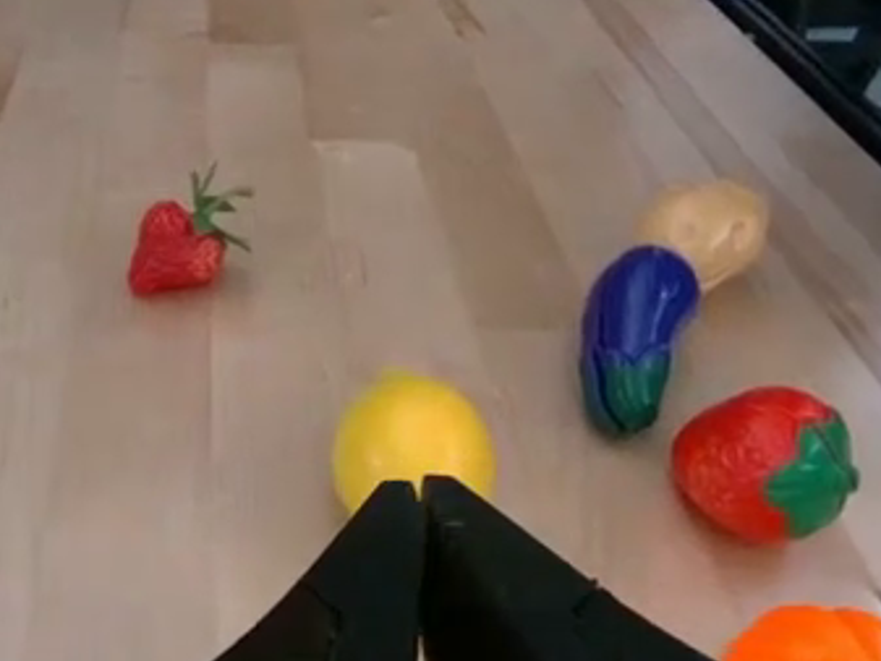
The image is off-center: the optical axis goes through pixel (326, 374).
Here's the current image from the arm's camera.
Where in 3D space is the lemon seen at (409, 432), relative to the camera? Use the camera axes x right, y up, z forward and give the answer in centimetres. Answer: (2.1, -1.5, 21.5)
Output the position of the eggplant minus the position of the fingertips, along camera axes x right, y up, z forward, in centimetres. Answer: (9.3, 4.3, 16.6)
